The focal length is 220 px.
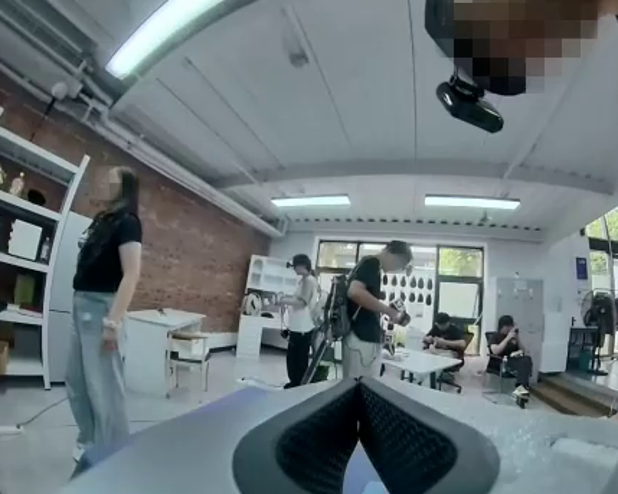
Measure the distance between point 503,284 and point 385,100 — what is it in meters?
3.496

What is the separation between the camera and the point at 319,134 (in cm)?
242.1

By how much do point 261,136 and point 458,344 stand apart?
13.117ft

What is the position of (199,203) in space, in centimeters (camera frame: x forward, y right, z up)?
(372.1, -189.5, 75.1)

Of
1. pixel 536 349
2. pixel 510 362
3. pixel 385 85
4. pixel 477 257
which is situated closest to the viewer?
pixel 385 85

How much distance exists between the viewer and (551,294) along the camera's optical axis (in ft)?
8.484

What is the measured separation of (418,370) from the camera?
1281mm

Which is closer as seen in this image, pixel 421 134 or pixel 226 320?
pixel 421 134

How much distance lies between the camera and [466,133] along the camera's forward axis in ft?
5.735

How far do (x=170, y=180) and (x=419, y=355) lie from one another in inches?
159.89

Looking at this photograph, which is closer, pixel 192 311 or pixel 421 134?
pixel 421 134

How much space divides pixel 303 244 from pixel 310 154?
2664mm

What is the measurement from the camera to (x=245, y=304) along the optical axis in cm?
407.8

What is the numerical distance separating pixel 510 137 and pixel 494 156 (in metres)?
0.346

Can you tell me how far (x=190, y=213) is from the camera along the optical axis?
3.585 metres

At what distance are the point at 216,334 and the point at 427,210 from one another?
15.154ft

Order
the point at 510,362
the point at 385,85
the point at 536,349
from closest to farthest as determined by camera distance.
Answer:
1. the point at 385,85
2. the point at 510,362
3. the point at 536,349

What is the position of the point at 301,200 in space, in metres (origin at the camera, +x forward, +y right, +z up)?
(3.254, -0.116, 0.682)

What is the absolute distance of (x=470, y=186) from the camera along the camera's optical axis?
252.9 cm

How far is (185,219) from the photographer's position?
3.489 meters

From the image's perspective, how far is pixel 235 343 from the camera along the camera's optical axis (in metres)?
4.421

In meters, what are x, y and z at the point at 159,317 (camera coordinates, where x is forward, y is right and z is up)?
(2.246, -1.714, -0.741)
